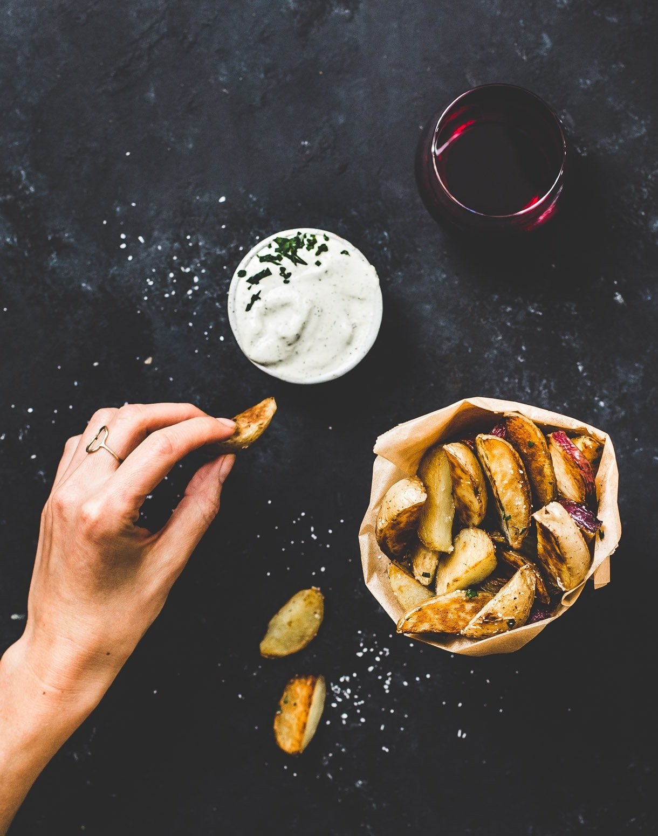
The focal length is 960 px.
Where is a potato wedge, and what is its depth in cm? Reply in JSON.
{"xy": [507, 485], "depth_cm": 49.2}
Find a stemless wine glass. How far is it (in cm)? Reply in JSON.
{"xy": [492, 160], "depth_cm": 56.6}
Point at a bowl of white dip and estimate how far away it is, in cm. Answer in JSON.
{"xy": [305, 305], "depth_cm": 57.7}
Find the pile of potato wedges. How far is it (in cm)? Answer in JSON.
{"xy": [492, 529], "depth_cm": 52.5}
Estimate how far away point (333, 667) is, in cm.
62.6
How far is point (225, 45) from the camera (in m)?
0.64
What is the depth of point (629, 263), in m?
0.63
